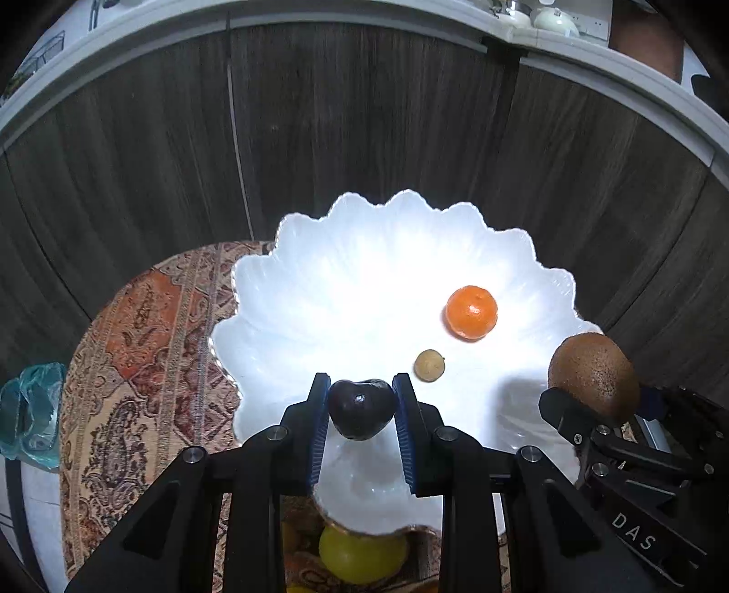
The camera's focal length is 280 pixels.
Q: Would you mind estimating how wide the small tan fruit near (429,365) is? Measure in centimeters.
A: 2.4cm wide.
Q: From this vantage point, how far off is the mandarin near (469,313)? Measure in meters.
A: Looks like 0.211m.
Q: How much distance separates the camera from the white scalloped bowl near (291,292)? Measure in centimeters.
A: Close to 22.3cm.
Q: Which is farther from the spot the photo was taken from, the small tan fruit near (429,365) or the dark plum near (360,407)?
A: Looks like the small tan fruit.
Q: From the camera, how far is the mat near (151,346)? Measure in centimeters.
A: Estimated at 20.5cm.
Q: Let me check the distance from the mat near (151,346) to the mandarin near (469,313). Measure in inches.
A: It comes to 11.2in.
